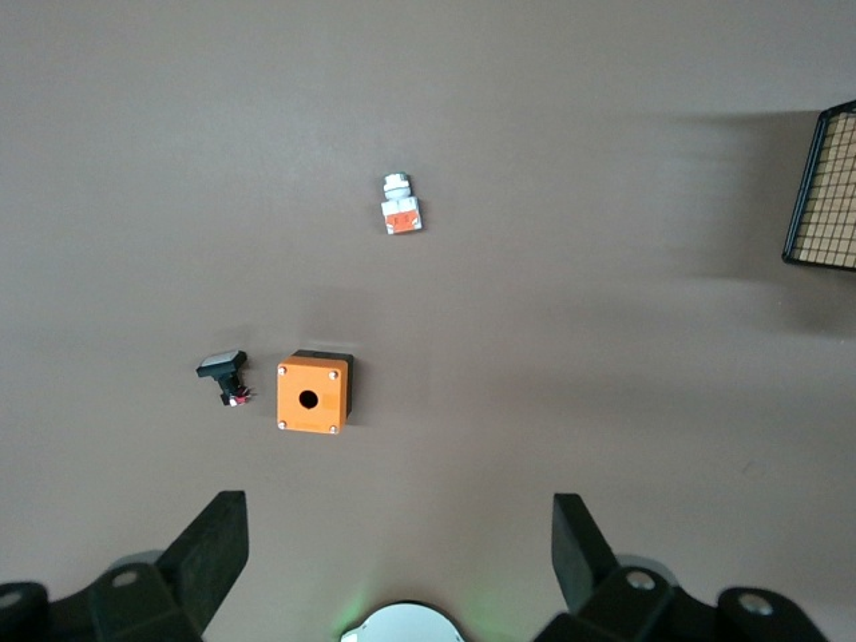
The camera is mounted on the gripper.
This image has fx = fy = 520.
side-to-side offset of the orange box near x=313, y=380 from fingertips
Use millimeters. Best guess: 120 millimeters left.
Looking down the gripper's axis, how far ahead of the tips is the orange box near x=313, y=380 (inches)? That'd be 15.9 inches.
